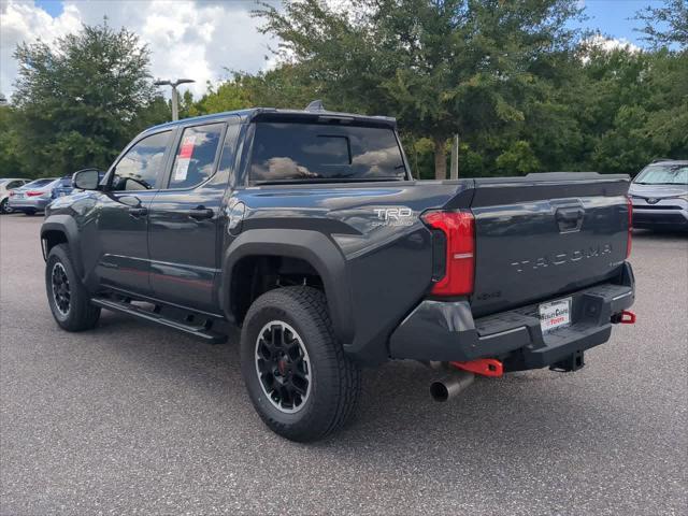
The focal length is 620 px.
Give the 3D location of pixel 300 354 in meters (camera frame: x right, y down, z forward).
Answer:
(-0.24, 0.54, 3.46)

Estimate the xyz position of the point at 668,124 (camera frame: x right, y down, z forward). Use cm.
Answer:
(756, -312, 1438)

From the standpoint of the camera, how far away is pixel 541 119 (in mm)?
16266

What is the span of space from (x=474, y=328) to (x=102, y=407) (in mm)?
2544

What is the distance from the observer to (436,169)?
1869cm

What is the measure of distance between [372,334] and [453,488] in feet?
2.74

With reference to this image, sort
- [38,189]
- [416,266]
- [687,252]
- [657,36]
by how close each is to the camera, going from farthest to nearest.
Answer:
1. [38,189]
2. [657,36]
3. [687,252]
4. [416,266]

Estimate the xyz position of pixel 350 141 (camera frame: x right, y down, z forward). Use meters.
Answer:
(0.05, -0.85, 4.49)

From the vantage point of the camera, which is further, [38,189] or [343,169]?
[38,189]

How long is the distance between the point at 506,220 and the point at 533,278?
41 cm

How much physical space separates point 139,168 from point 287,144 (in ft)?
5.18

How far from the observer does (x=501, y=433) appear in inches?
141

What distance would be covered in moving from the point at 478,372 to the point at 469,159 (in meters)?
26.9

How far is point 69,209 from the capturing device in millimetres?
5715

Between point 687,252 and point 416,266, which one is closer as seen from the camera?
point 416,266

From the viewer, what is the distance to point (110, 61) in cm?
2895

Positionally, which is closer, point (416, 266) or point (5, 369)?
point (416, 266)

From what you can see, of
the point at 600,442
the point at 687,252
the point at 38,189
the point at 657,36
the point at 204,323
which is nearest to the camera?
the point at 600,442

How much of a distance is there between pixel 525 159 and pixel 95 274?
24.1 m

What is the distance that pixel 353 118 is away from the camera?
447 centimetres

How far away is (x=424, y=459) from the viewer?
3289mm

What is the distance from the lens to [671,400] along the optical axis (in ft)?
13.2

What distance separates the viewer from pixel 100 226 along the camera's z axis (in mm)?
5234
